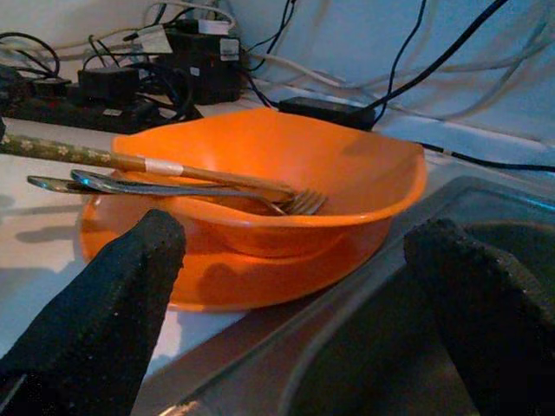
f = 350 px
Query: Give the depth of point 532,243 relative to the camera. Give it in cm. No need to be exact.
Result: 30
Query: Give the depth of point 447,291 relative to the camera. Give it in cm. No need to be exact.
Result: 8
Query: Give the depth of point 503,120 relative to the camera. Give it in cm. No need to be exact.
Result: 39
Query: Give the depth of point 145,348 relative to the camera. Give it in cm. No need to be exact.
Result: 7
